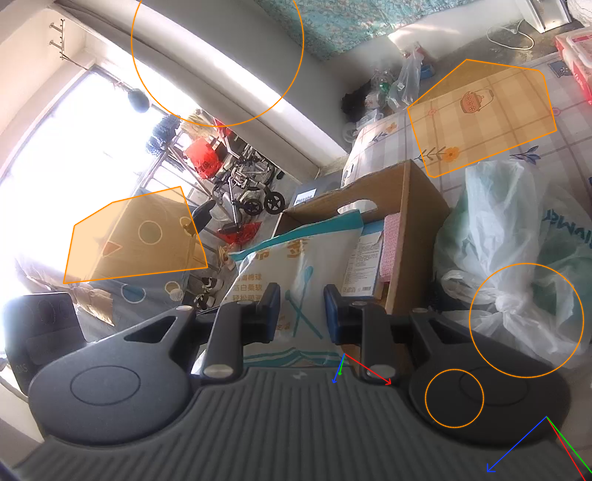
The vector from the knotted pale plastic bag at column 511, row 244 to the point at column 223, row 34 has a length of 6 feet.
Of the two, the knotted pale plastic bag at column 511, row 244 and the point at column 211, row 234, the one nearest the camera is the knotted pale plastic bag at column 511, row 244.
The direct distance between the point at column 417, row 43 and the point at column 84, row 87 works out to 10 feet.
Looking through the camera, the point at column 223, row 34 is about 4 feet away.
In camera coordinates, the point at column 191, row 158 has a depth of 7 feet.
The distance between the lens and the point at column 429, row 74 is 5 feet.
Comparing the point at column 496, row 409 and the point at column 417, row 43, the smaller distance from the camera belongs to the point at column 496, row 409.
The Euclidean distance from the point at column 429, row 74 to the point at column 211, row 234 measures 7 feet.
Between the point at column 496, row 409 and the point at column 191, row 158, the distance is 8 feet.
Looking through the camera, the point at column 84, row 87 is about 7 feet away.
